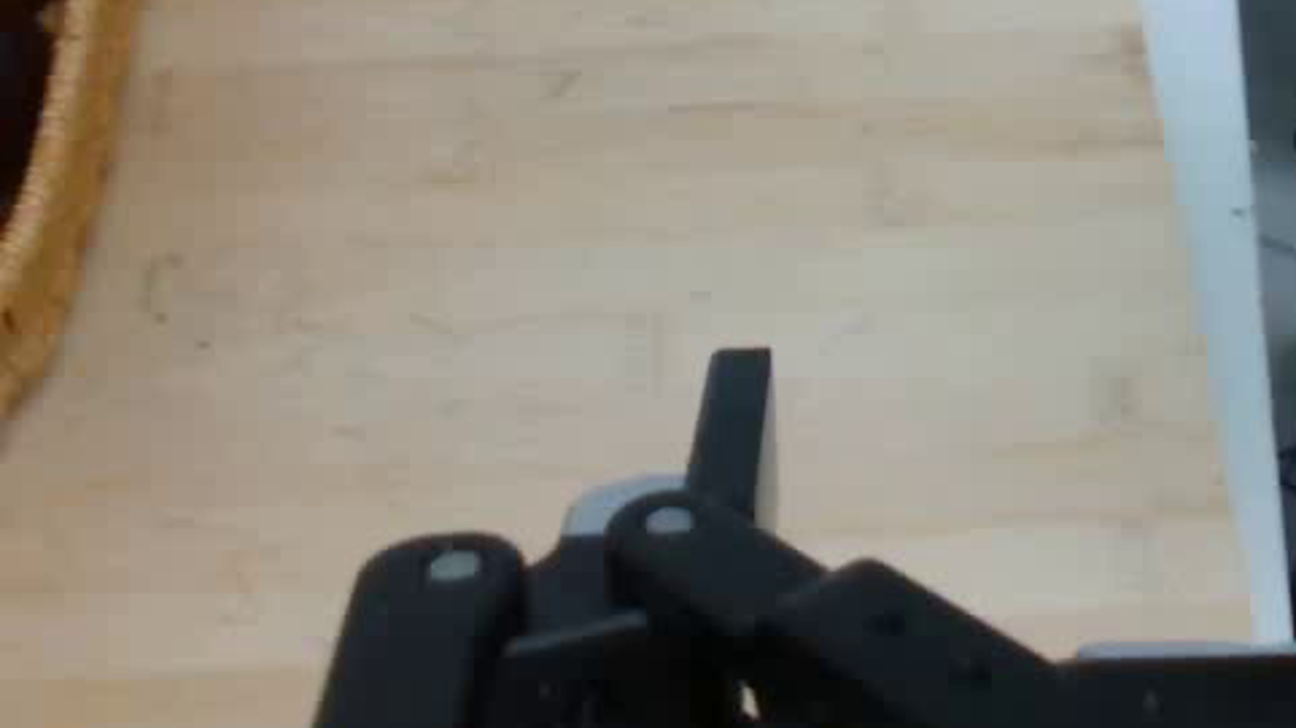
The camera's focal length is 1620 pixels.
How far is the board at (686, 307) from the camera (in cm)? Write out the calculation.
Physical size ≈ 33.0 cm
Edges: (68, 328), (1191, 291)
Apparent size = √((1191 − 68)² + (328 − 291)²) = 1124 px
Distance = focal length × physical size / apparent size = 1620 × 33.0 / 1124 = 47.6 cm
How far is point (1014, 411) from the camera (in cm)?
47.2
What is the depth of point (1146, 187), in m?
0.511
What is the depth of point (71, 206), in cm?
44.4
